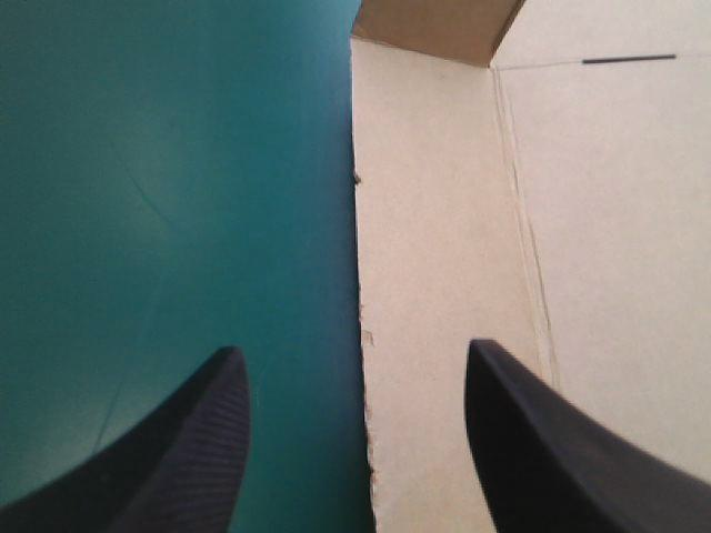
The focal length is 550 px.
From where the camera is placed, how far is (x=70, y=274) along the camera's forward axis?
1.026 ft

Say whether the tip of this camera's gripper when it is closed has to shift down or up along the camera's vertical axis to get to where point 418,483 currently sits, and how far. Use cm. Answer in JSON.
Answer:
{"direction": "down", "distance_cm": 7.4}

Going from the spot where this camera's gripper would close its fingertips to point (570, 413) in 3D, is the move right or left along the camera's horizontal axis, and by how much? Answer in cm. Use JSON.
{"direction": "right", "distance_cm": 3.3}

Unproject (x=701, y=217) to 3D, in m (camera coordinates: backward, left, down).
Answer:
(-0.310, -0.195, -0.012)

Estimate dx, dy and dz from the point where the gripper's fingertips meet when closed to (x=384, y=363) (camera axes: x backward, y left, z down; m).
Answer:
(-0.134, -0.014, 0.026)

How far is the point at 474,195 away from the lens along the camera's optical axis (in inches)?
12.61

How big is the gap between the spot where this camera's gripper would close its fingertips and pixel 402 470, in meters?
0.137

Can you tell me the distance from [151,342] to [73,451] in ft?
0.206

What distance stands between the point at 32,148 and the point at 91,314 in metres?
0.120

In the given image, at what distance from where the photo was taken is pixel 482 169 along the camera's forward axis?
1.073ft

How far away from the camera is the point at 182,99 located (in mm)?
355

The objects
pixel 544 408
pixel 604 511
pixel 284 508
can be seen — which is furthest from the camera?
pixel 284 508

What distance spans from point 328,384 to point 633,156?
0.221 m

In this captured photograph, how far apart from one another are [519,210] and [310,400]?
0.516 ft

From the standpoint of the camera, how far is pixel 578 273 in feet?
0.986

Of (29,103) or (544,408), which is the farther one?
(29,103)

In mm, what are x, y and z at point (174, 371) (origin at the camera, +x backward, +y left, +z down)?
(-291, 93, 70)

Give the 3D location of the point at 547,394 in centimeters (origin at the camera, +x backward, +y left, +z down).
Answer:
(-9.2, -3.2, 2.6)

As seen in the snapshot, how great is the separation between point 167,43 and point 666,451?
1.235 ft

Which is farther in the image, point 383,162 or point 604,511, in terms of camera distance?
point 383,162

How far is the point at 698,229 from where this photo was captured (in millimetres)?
307

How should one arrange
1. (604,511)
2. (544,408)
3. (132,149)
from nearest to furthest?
1. (604,511)
2. (544,408)
3. (132,149)

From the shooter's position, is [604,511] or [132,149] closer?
[604,511]

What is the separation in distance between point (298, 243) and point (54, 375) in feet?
0.477

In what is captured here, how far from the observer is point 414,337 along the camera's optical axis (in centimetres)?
26.8

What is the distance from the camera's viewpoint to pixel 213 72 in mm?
362

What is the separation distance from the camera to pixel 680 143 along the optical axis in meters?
0.327
